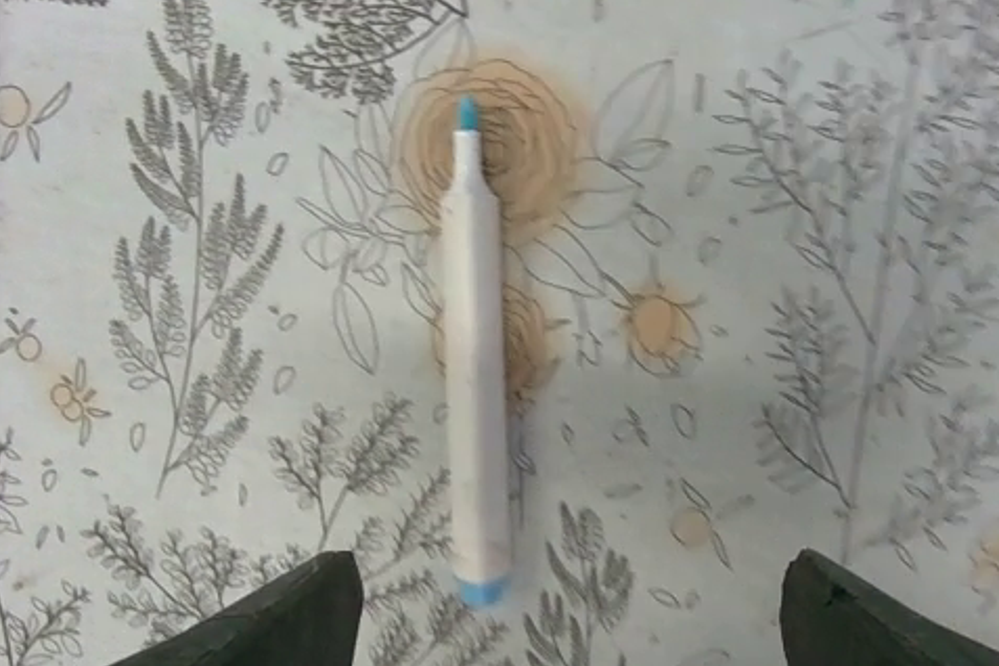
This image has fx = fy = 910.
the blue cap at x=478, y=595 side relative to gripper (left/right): Left
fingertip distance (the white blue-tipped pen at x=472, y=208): 8.7 centimetres
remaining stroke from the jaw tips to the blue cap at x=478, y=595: 2.8 centimetres
